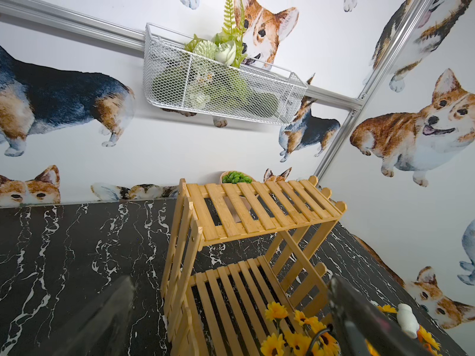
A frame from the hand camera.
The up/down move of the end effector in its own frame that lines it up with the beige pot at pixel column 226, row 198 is 9.0 cm down.
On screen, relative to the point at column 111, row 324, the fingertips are higher.
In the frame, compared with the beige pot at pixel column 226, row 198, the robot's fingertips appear lower.
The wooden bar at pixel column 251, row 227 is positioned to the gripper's right.
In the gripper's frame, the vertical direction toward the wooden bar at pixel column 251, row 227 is down.
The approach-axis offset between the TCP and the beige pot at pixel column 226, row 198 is 20.8 cm.
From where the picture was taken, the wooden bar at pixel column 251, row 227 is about 27.4 cm away.
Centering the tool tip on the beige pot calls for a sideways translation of 0.8 cm left.
